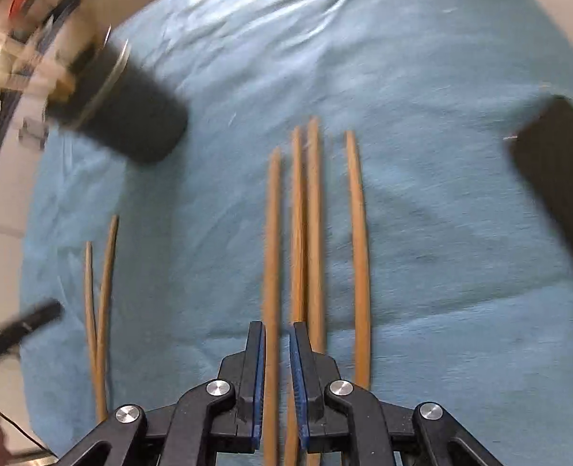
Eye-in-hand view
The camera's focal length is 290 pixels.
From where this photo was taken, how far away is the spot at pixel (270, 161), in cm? 18.7
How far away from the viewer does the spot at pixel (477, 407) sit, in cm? 10.9
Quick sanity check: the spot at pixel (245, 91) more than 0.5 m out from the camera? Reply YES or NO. NO.
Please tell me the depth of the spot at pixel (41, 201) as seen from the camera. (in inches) 12.9
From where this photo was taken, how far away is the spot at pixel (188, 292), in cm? 18.8
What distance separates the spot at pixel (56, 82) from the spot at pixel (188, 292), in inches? 7.9
